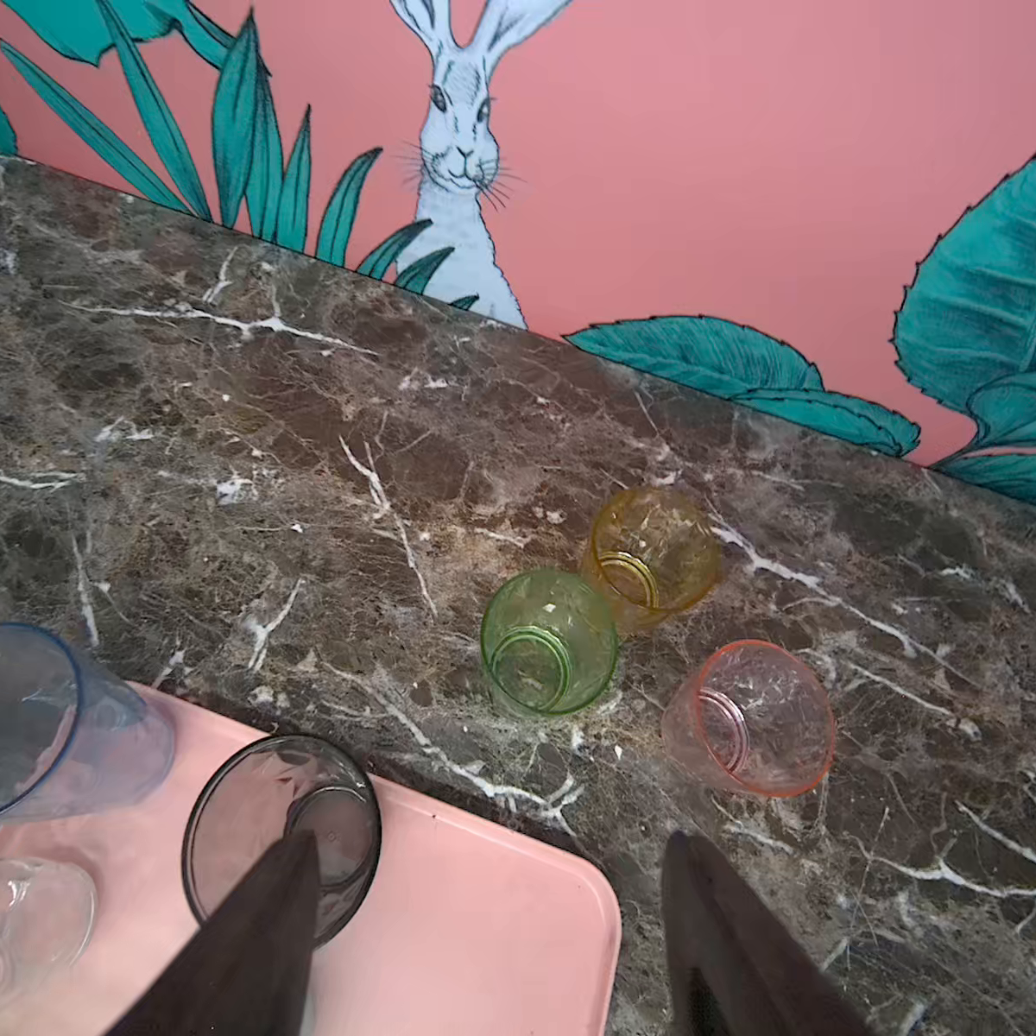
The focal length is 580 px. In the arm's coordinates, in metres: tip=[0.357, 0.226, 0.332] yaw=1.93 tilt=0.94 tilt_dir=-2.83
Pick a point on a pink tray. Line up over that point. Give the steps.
Pink tray: pixel (478, 944)
Where the gripper would land: (449, 859)
Error right in the picture ≈ 0.019 m
Error up in the picture ≈ -0.044 m
Picture right, in the arm's axes = (cos(yaw), sin(yaw)) = (cos(1.93), sin(1.93)) = (-0.352, 0.936)
Picture up, in the arm's axes = (-sin(yaw), cos(yaw)) = (-0.936, -0.352)
Move = error right × picture right + error up × picture up = 0.019 × (-0.352, 0.936) + (-0.044) × (-0.936, -0.352) = (0.034, 0.033) m
Goal = tip + move = (0.357, 0.226) + (0.034, 0.033) = (0.391, 0.259) m
Length of the move = √(0.034² + 0.033²) = 0.047 m
Already lined up (within 0.02 m)? 0.047 ≥ 0.02, so no
